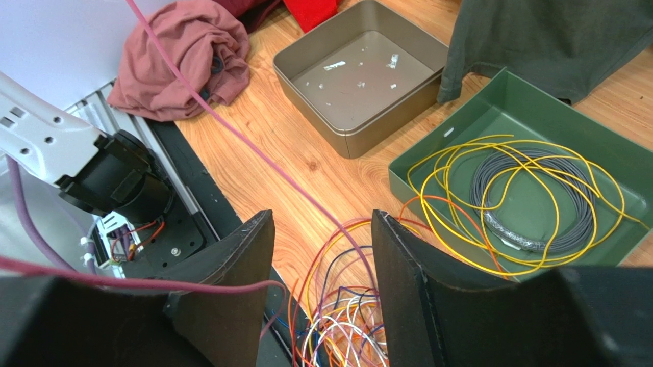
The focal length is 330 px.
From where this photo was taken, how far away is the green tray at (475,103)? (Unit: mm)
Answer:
Approx. 375 mm
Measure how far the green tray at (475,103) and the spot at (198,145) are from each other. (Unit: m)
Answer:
Approx. 0.383 m
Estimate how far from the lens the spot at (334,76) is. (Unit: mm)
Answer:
Approx. 502 mm
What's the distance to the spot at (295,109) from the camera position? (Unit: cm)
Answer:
Approx. 48.9 cm
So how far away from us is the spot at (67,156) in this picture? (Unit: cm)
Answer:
Approx. 29.5 cm
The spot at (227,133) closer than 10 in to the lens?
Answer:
Nope
